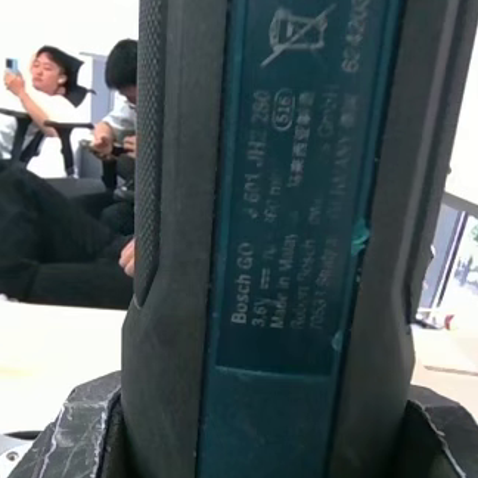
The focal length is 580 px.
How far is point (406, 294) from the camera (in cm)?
6.4
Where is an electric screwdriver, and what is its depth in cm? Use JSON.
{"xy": [300, 99], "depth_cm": 5.6}
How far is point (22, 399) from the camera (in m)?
0.437
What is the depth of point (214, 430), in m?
0.065
